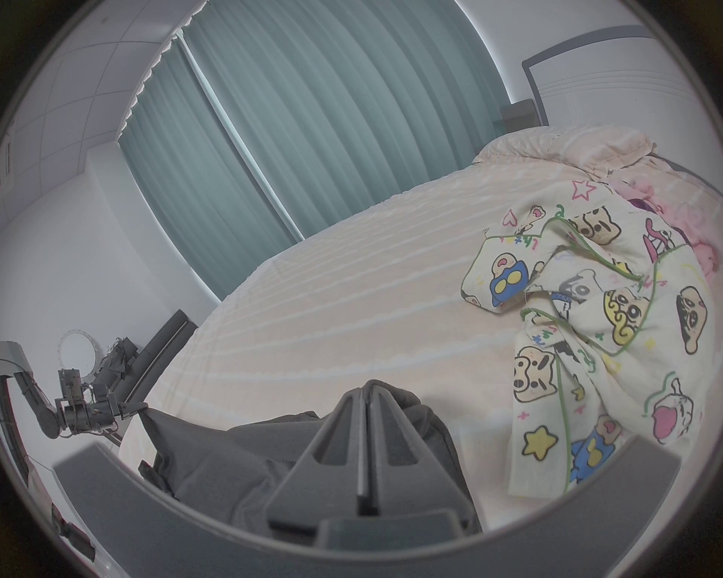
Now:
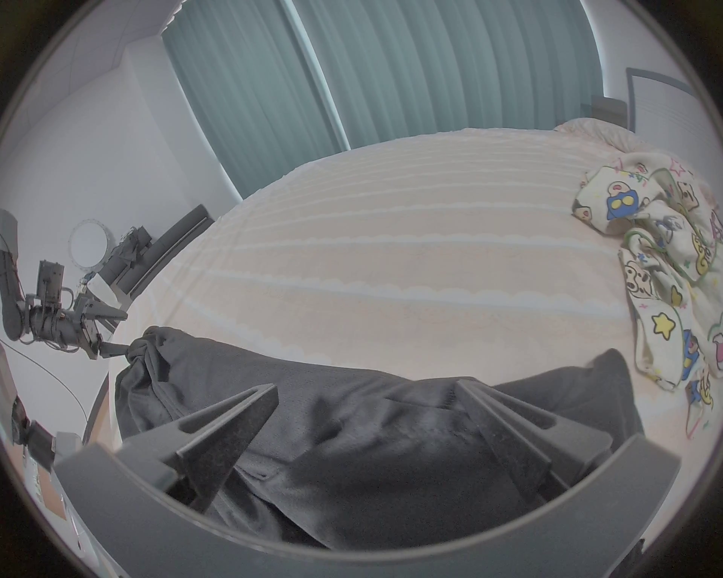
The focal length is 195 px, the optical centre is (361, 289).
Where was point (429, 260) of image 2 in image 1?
[329, 398]
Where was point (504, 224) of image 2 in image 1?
[393, 342]
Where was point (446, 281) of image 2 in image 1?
hidden
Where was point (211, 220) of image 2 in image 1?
[193, 324]
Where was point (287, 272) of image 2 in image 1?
[242, 409]
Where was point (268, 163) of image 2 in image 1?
[235, 261]
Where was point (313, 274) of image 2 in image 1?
[258, 413]
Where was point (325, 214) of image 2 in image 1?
[269, 342]
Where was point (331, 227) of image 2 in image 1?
[271, 359]
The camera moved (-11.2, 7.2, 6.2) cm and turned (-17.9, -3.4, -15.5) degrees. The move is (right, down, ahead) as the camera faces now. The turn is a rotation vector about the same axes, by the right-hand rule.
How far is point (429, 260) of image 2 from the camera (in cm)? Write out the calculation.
Match in image 1: (329, 398)
Lens distortion: too large to triangulate
Depth ≈ 17.6 cm
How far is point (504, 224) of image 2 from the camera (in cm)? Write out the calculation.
Match in image 1: (393, 342)
Lens distortion: too large to triangulate
Depth ≈ 17.7 cm
